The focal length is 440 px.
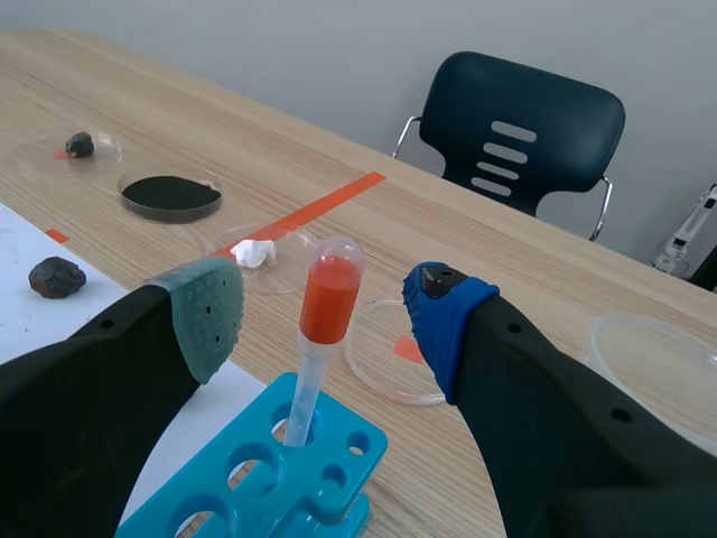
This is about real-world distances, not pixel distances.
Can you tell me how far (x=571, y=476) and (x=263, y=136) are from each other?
54.2cm

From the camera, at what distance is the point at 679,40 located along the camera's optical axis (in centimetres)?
116.2

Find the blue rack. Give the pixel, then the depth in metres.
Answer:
(336, 460), 0.153 metres

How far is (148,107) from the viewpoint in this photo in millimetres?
554

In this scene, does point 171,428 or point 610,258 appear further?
point 610,258

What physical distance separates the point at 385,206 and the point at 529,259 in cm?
15.7

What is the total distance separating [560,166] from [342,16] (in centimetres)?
68.1

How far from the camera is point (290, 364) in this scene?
0.274 meters

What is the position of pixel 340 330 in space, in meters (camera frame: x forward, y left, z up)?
(0.109, 0.006, -0.016)

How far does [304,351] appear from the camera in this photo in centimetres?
11.6

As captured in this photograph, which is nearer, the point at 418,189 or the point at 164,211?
the point at 164,211

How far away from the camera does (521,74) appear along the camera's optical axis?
1023 millimetres

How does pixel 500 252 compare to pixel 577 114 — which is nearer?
pixel 500 252

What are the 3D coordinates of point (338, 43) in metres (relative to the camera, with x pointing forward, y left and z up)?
(1.180, 0.072, 0.605)

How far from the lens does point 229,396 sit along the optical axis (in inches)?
9.70

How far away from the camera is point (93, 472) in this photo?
86 millimetres

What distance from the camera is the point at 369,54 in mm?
1195

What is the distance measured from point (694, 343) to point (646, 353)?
166 millimetres
